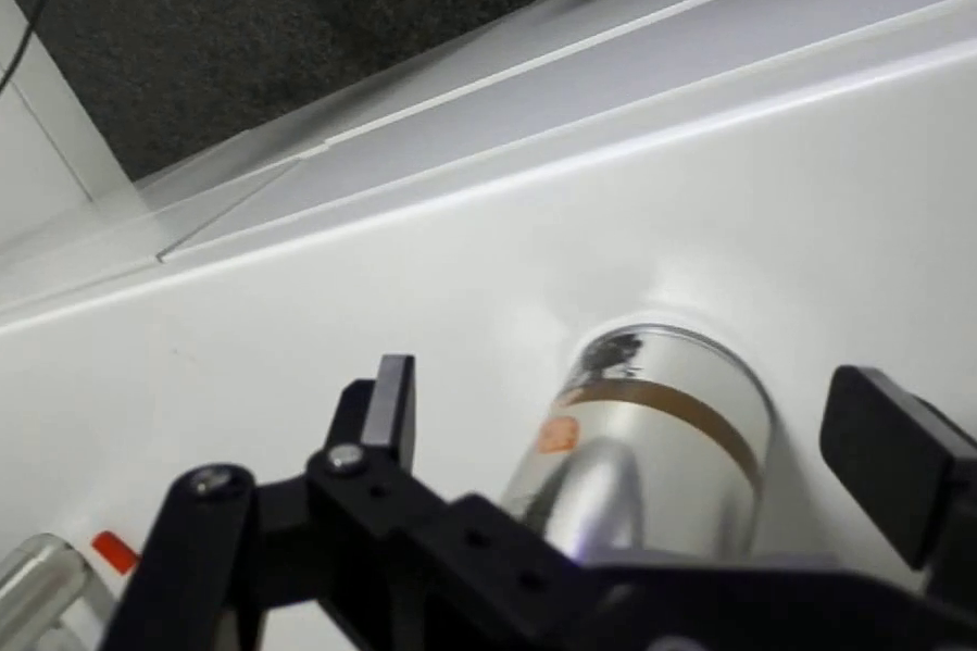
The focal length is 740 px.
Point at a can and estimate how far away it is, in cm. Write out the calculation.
Pixel: (664, 457)
Edge pixels: (540, 427), (765, 468)
Apparent size = sqrt((765 - 540)^2 + (468 - 427)^2) = 229 px
Actual size: about 7.1 cm
Depth = focal length * actual size / apparent size = 740 * 7.1 / 229 = 22.9 cm
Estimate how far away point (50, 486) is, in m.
0.62
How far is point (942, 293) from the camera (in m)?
0.21
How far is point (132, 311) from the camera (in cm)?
40.7
